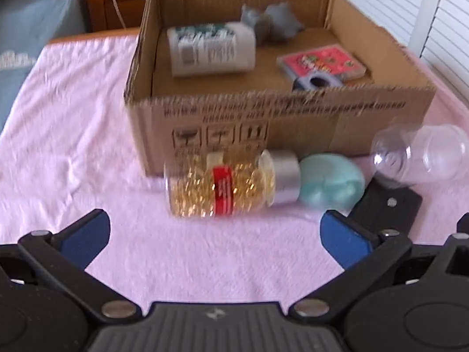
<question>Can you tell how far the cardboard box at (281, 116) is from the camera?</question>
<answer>approx. 23 centimeters</answer>
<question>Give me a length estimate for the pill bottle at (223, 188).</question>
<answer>approx. 9 centimeters</answer>
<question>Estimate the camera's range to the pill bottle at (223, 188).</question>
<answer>approx. 21 centimeters</answer>
